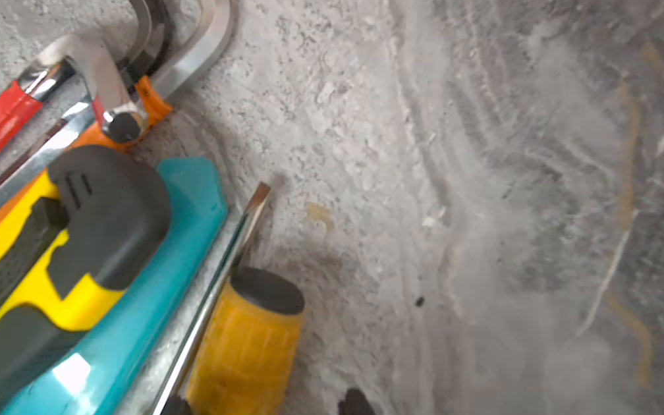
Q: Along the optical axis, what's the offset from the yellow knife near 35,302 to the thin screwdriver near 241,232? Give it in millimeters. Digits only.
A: 26
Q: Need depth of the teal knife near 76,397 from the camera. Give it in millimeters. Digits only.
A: 110
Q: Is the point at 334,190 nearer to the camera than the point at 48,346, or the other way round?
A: point at 48,346
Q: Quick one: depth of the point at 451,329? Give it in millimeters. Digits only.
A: 117
